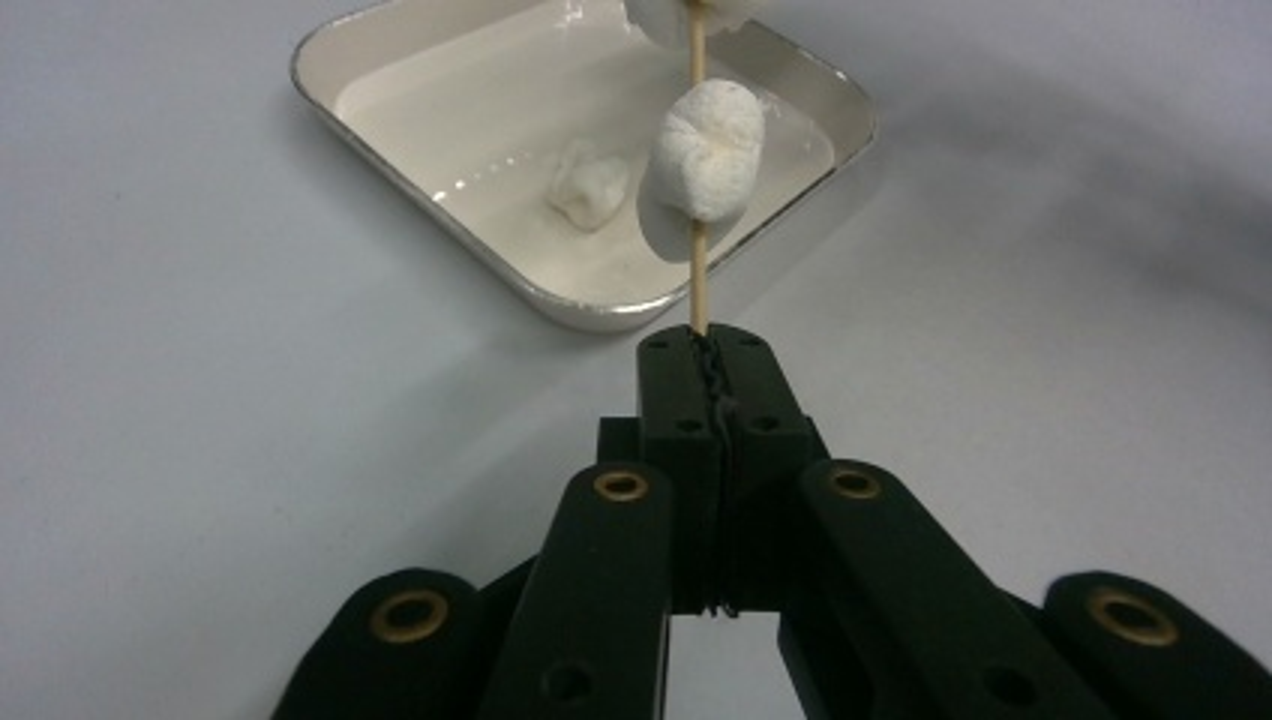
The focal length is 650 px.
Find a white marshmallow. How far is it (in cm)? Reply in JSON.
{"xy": [589, 181], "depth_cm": 18.9}
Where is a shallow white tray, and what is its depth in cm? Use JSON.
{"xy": [457, 82], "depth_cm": 22.9}
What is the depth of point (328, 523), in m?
0.142
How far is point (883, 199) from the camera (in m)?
0.228
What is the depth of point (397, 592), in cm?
6.0
